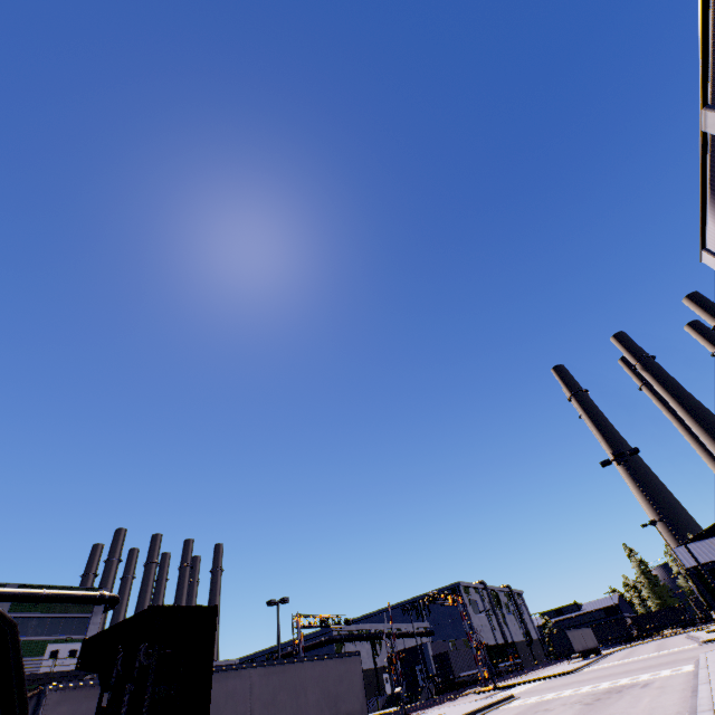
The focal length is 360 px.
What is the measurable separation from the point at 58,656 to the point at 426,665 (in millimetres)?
51378

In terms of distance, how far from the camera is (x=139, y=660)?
1.61 m

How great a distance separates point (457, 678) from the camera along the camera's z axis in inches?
1786

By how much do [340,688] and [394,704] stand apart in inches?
1820

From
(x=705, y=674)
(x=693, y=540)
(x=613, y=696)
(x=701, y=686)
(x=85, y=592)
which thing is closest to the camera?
(x=701, y=686)

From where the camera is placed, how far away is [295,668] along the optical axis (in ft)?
56.7

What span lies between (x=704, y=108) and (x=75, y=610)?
2302 inches

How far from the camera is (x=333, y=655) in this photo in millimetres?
19281

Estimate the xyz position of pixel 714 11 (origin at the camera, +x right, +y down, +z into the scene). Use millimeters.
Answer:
(11053, -10707, 11070)

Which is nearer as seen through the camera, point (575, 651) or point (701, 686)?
point (701, 686)

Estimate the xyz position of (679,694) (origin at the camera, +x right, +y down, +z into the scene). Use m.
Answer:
(10.97, 11.47, 12.17)

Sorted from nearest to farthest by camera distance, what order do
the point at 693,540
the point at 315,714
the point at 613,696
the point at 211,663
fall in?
the point at 211,663 → the point at 613,696 → the point at 315,714 → the point at 693,540

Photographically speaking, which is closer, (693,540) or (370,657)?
(693,540)

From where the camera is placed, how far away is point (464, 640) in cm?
6894

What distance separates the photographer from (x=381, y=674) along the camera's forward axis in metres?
59.0

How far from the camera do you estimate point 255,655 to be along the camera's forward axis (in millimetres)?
61688

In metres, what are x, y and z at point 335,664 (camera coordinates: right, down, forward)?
(-1.16, 16.34, 19.05)

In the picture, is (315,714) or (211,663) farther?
(315,714)

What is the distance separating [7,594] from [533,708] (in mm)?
42494

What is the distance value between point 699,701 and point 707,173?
18705mm

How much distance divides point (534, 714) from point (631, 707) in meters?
5.46

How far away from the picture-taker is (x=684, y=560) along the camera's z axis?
131ft

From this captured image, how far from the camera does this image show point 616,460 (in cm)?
2414
